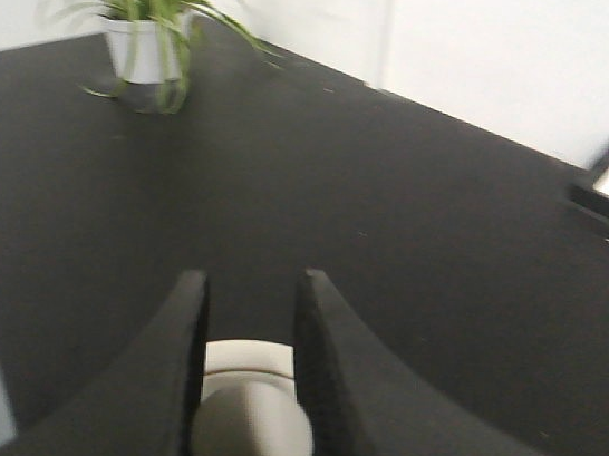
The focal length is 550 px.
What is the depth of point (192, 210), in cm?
70.2
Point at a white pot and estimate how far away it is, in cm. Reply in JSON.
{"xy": [146, 70], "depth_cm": 107.5}
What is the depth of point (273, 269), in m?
0.598
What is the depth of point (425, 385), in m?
0.081
